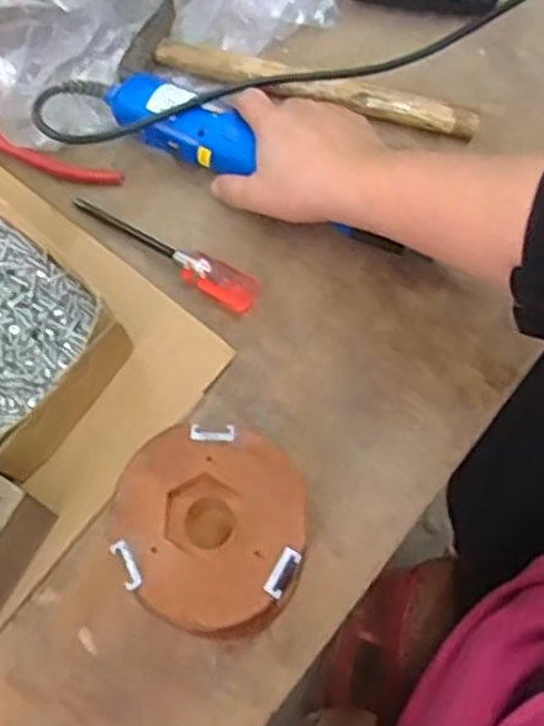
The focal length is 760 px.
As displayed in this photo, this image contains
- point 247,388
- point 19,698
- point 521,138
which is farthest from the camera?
point 521,138

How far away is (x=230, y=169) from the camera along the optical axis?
46.5cm

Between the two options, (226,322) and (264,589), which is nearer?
(264,589)

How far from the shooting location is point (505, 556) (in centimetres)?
57.8

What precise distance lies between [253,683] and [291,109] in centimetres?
30.1

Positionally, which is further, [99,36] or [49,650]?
[99,36]

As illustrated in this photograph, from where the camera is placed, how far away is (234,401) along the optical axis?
440mm

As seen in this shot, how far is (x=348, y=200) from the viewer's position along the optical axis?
0.400 m

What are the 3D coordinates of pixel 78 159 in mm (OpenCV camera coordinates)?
(-130, -136, 491)

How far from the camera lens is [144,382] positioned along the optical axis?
431 millimetres

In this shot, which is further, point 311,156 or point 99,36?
point 99,36

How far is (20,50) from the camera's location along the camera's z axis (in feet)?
1.585

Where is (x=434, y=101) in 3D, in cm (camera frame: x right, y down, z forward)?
(10.9, -17.4, 49.2)

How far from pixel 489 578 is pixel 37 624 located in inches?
12.73

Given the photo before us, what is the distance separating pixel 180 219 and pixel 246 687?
0.264 metres

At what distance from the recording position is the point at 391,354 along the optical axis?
0.450 meters

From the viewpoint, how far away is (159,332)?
442 millimetres

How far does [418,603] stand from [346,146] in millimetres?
345

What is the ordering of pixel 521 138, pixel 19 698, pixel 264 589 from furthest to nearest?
pixel 521 138, pixel 19 698, pixel 264 589

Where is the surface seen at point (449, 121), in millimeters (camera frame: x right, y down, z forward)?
(117, -159, 488)

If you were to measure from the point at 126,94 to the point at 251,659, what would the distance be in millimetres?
338

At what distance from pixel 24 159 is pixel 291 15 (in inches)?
8.64

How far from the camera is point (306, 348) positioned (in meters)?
0.449
